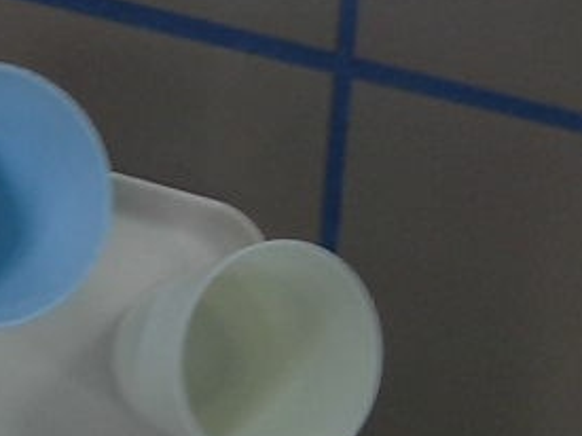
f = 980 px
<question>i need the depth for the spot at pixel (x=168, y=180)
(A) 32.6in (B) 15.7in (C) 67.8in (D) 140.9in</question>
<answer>B</answer>
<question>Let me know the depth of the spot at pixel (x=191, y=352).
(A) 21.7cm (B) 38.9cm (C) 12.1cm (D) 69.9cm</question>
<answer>B</answer>
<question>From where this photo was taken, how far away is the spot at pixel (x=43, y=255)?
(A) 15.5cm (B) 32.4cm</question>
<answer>B</answer>
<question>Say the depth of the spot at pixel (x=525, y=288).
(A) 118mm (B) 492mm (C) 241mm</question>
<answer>B</answer>
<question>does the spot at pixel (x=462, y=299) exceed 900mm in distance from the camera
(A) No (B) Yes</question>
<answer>A</answer>
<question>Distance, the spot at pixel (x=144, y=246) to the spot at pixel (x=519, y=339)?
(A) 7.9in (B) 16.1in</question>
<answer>A</answer>
